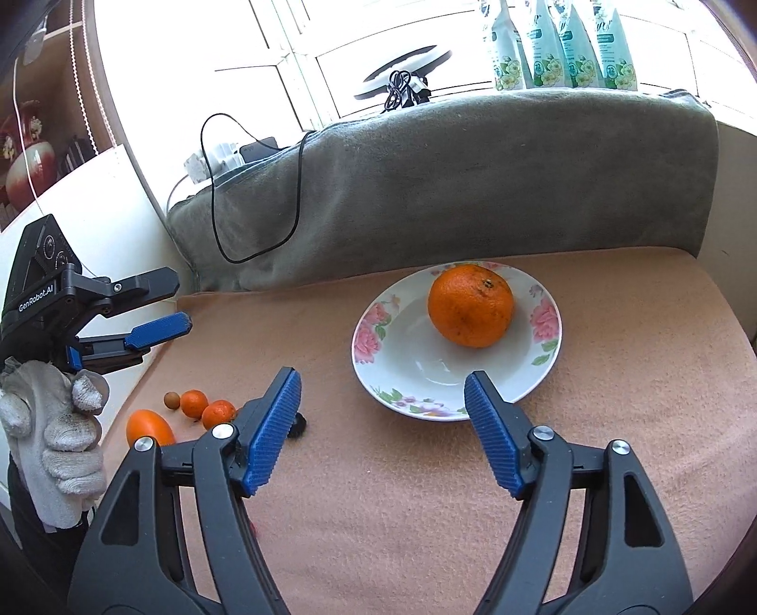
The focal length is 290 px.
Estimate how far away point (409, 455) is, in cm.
19.0
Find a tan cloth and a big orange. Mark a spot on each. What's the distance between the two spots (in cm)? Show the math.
Tan cloth: pixel (384, 511), depth ≈ 15.9 cm
Big orange: pixel (471, 304), depth ≈ 22.0 cm
Offset across the image ≈ 15.5 cm
Depth offset = 22.0 - 15.9 = 6.1 cm
Total distance = √(offset across the image² + depth offset²) = √(15.5² + 6.1²) = 16.7 cm
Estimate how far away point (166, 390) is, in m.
0.34
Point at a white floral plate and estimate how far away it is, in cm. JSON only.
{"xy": [403, 362], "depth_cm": 25.3}
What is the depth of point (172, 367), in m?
0.38
